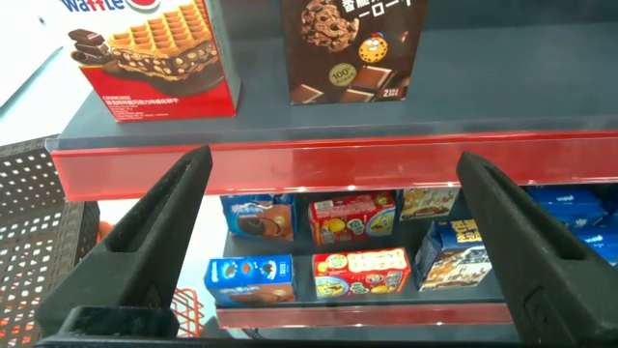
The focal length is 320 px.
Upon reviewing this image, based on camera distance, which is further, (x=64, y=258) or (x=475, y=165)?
(x=64, y=258)

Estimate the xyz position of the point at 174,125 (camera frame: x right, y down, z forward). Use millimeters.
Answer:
(-100, -40, 236)

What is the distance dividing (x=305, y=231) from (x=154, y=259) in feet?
1.811

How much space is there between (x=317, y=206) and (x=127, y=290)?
493mm

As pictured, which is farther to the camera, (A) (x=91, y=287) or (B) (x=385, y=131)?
(B) (x=385, y=131)

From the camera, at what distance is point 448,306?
1.748 feet

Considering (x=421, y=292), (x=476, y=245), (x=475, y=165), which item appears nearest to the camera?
(x=475, y=165)

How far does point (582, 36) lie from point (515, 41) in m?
0.063

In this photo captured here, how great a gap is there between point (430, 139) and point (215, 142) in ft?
0.504

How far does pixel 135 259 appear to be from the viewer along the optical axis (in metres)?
0.077

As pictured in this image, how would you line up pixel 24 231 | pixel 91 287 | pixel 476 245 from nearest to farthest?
pixel 91 287 < pixel 24 231 < pixel 476 245

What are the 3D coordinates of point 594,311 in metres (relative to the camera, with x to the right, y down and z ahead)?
(0.060, 0.028, 0.066)

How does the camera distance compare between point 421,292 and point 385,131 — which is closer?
point 385,131

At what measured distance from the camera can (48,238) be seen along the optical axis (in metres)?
0.333

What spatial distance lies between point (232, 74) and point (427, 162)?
15.8cm

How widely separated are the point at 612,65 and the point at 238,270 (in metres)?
0.495

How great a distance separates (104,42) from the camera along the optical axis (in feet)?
0.633

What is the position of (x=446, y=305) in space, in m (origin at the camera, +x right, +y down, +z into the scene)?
(0.235, 0.217, 0.532)

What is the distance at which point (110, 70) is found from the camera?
0.208 meters

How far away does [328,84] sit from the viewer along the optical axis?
0.230m

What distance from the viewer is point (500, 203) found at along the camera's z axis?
0.318ft

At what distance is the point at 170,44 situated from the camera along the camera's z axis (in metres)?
0.196

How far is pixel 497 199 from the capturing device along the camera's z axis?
9.9 cm
